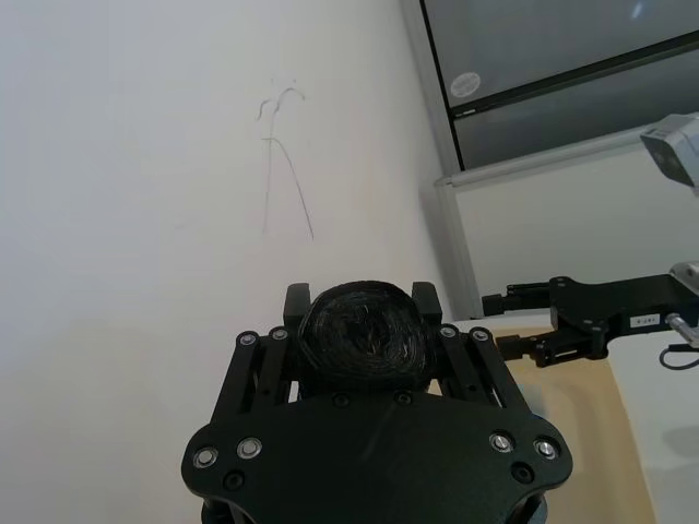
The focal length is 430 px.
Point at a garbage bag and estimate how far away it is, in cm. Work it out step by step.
Position in the image: (360, 342)
Edge pixels: (298, 341), (430, 332)
Span in pixels = sqrt((430 - 298)**2 + (341 - 332)**2) = 132 px
Physical span ~ 4.5 cm
Depth = focal length * physical span / span in pixels = 430 * 4.5 / 132 = 14.7 cm
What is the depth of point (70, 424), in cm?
21.0
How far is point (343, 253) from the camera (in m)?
0.556
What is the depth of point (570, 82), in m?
1.208
